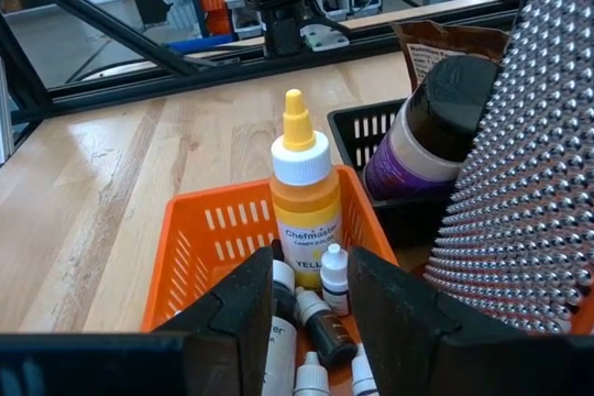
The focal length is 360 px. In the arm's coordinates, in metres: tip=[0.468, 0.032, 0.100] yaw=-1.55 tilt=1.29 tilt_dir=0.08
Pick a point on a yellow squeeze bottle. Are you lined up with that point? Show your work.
Yellow squeeze bottle: pixel (306, 191)
Spot straight below the gripper: (329, 382)
Offset right in the image: about 0.001 m
Offset up in the image: about 0.058 m
Image right, in the arm's axes = (cos(yaw), sin(yaw)) = (cos(-1.55), sin(-1.55)) = (0.021, -1.000)
Image up, in the arm's axes = (-sin(yaw), cos(yaw)) = (1.000, 0.021)
Move = offset right * image right + offset up * image up = 0.001 * (0.021, -1.000) + 0.058 * (1.000, 0.021) = (0.058, 0.000) m
New position = tip + move = (0.468, 0.032) + (0.058, 0.000) = (0.526, 0.032) m
Distance to move = sqrt(0.058^2 + 0.000^2) = 0.058 m
Lined up (within 0.02 m)? 0.058 >= 0.02, so no
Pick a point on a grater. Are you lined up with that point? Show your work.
Grater: pixel (528, 260)
Spot straight below the gripper: (329, 382)
Offset right in the image: about 0.064 m
Offset up in the image: about -0.003 m
Image right, in the arm's axes = (cos(yaw), sin(yaw)) = (cos(-1.55), sin(-1.55)) = (0.021, -1.000)
Image up, in the arm's axes = (-sin(yaw), cos(yaw)) = (1.000, 0.021)
Move = offset right * image right + offset up * image up = 0.064 * (0.021, -1.000) + (-0.003) * (1.000, 0.021) = (-0.002, -0.064) m
New position = tip + move = (0.468, 0.032) + (-0.002, -0.064) = (0.466, -0.032) m
Distance to move = sqrt((-0.002)^2 + (-0.064)^2) = 0.064 m
Lined up (within 0.02 m)? 0.064 >= 0.02, so no
